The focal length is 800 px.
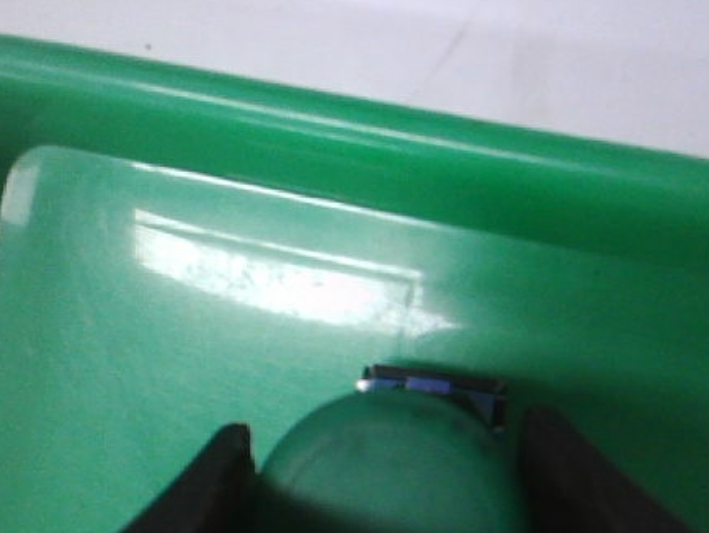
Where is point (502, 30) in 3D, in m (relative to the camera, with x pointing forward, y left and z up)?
(0.183, -0.034, 0.054)

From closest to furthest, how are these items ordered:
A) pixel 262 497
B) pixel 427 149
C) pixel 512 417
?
pixel 262 497, pixel 427 149, pixel 512 417

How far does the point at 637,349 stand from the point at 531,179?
49mm

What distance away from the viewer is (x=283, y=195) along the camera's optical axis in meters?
0.19

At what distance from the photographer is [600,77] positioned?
178 mm

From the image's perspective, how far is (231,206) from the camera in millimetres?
194

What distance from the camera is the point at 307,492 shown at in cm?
10.1

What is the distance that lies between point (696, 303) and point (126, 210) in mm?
134

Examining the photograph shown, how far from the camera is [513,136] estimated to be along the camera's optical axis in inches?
6.19

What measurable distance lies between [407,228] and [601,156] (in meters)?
0.05

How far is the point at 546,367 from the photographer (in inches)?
7.11

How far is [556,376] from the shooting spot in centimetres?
18.0

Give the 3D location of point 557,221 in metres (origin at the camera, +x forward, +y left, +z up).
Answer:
(0.168, -0.043, 0.009)

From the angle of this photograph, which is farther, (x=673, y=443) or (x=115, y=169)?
(x=115, y=169)

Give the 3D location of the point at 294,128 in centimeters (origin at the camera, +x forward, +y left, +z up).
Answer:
(16.5, 1.2, 2.8)

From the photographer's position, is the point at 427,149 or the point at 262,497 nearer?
the point at 262,497

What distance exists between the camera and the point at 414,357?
186 millimetres

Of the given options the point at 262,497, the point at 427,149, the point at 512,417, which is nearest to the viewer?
the point at 262,497

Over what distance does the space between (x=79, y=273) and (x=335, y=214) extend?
0.07m

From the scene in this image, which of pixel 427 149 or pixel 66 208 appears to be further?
pixel 66 208

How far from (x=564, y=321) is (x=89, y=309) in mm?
114

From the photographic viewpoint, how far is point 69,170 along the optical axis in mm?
201
